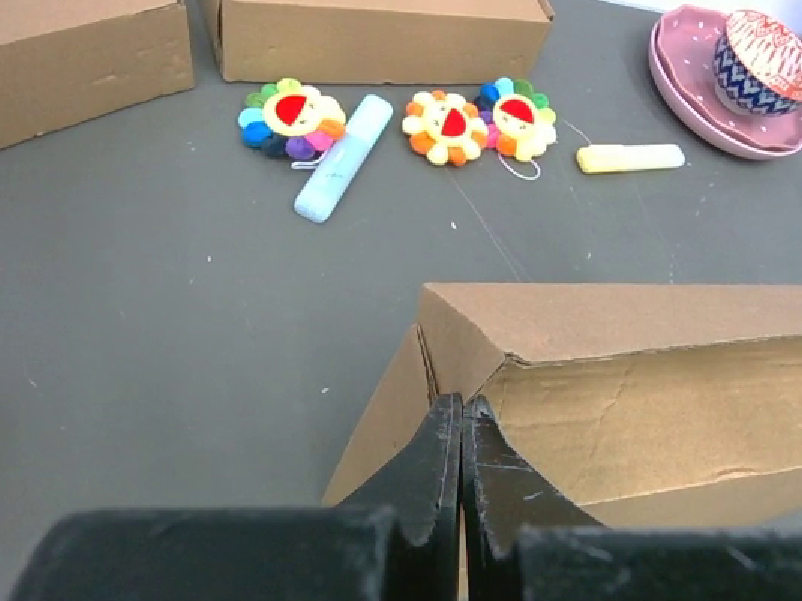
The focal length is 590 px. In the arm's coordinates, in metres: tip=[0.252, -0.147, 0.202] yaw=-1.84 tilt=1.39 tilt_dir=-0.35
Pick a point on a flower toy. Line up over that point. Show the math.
Flower toy: pixel (445, 128)
Where the gripper would land: (462, 410)
Gap right in the image ≈ 0.048 m, after correcting for the viewing angle (in raw pixels, the point is left of the landing spot)
Gap up in the image ≈ 0.294 m
Image right, in the arm's axes = (cos(yaw), sin(yaw)) = (cos(-1.84), sin(-1.84)) = (-0.266, -0.964)
Image up, in the arm's axes = (-sin(yaw), cos(yaw)) = (0.964, -0.266)
Move = gap right × image right + gap up × image up = 0.048 × (-0.266, -0.964) + 0.294 × (0.964, -0.266) = (0.271, -0.124) m
New position = tip + move = (0.252, -0.147) + (0.271, -0.124) = (0.523, -0.271) m
Length of the move = √(0.271² + (-0.124)²) = 0.298 m
Already lined up (within 0.02 m)? 0.298 ≥ 0.02, so no
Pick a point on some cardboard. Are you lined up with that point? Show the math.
Cardboard: pixel (669, 405)
Where the gripper would land: (462, 410)
Gap right in the image ≈ 0.079 m
Gap up in the image ≈ 0.019 m
Image right, in the arm's axes = (cos(yaw), sin(yaw)) = (cos(-1.84), sin(-1.84)) = (-0.266, -0.964)
Image up, in the arm's axes = (-sin(yaw), cos(yaw)) = (0.964, -0.266)
Move = gap right × image right + gap up × image up = 0.079 × (-0.266, -0.964) + 0.019 × (0.964, -0.266) = (-0.003, -0.081) m
New position = tip + move = (0.252, -0.147) + (-0.003, -0.081) = (0.249, -0.228) m
Length of the move = √((-0.003)² + (-0.081)²) = 0.081 m
Lined up (within 0.02 m)? 0.081 ≥ 0.02, so no
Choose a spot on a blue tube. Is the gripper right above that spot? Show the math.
Blue tube: pixel (329, 180)
Where the gripper would land: (462, 410)
Gap right in the image ≈ -0.031 m
Gap up in the image ≈ 0.222 m
Image right, in the arm's axes = (cos(yaw), sin(yaw)) = (cos(-1.84), sin(-1.84)) = (-0.266, -0.964)
Image up, in the arm's axes = (-sin(yaw), cos(yaw)) = (0.964, -0.266)
Move = gap right × image right + gap up × image up = -0.031 × (-0.266, -0.964) + 0.222 × (0.964, -0.266) = (0.222, -0.029) m
New position = tip + move = (0.252, -0.147) + (0.222, -0.029) = (0.474, -0.176) m
Length of the move = √(0.222² + (-0.029)²) = 0.224 m
Lined up (within 0.02 m)? 0.224 ≥ 0.02, so no
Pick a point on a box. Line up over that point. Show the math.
Box: pixel (333, 27)
Where the gripper would land: (462, 410)
Gap right in the image ≈ -0.046 m
Gap up in the image ≈ 0.327 m
Image right, in the arm's axes = (cos(yaw), sin(yaw)) = (cos(-1.84), sin(-1.84)) = (-0.266, -0.964)
Image up, in the arm's axes = (-sin(yaw), cos(yaw)) = (0.964, -0.266)
Move = gap right × image right + gap up × image up = -0.046 × (-0.266, -0.964) + 0.327 × (0.964, -0.266) = (0.327, -0.043) m
New position = tip + move = (0.252, -0.147) + (0.327, -0.043) = (0.579, -0.190) m
Length of the move = √(0.327² + (-0.043)²) = 0.330 m
Already lined up (within 0.02 m)? 0.330 ≥ 0.02, so no
